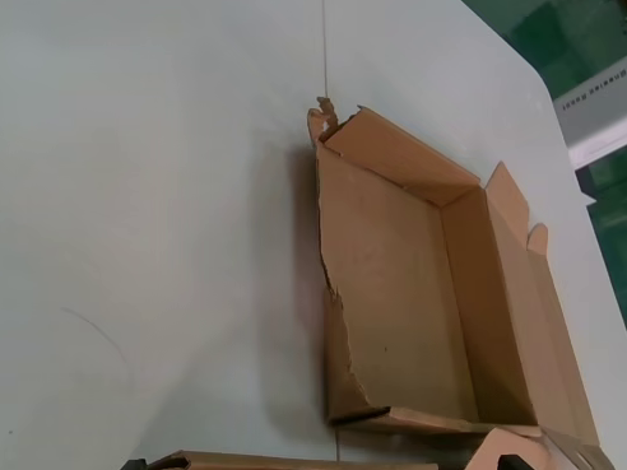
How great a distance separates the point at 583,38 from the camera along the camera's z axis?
397.8 centimetres

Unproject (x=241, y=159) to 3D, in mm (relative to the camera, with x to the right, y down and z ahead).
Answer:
(-55, -56, 380)

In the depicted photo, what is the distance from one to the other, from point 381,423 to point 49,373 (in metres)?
0.192

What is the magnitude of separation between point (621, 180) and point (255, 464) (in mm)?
3803

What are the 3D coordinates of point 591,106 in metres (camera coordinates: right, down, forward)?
(1.078, -0.497, 1.967)

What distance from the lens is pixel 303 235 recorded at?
38.6 centimetres

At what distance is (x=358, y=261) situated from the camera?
0.406 m

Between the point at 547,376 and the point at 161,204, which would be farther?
the point at 547,376

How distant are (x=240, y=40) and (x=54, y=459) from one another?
14.00 inches

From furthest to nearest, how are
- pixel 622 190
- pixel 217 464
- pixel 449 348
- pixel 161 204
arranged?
pixel 622 190 → pixel 449 348 → pixel 161 204 → pixel 217 464

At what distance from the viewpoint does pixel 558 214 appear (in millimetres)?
741

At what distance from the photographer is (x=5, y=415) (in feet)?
0.707

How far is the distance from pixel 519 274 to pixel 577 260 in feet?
0.827

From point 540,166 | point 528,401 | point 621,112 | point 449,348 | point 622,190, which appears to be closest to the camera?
point 528,401

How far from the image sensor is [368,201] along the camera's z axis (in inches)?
17.62

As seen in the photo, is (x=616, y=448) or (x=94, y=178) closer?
(x=94, y=178)

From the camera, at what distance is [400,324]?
407 millimetres

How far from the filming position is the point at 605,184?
3.348 m

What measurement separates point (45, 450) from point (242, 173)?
222mm

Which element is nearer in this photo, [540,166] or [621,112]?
[540,166]

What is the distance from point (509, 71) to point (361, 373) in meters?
0.701

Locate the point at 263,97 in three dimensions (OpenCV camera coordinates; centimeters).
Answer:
(-4.3, -11.6, 42.8)

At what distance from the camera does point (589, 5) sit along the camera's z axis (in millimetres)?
4385
